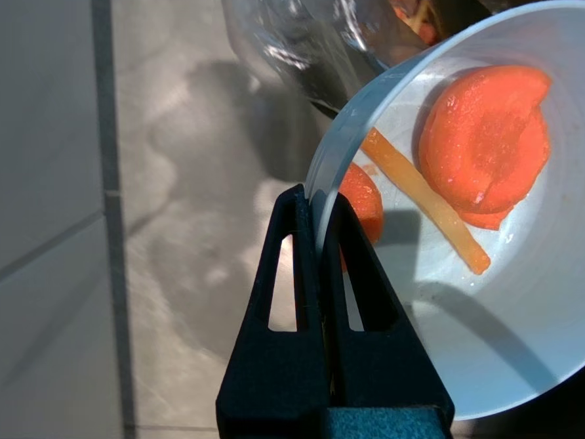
The range from the camera to the spot at pixel <20, 18> is 0.303m.
Looking through the camera, the spot at pixel <41, 144> is about 0.344m away.
From the camera's viewpoint, the farther of the spot at pixel <170, 405> and the spot at pixel <340, 149> is the spot at pixel <170, 405>.
The depth at the spot at pixel <50, 62> is 0.348m.
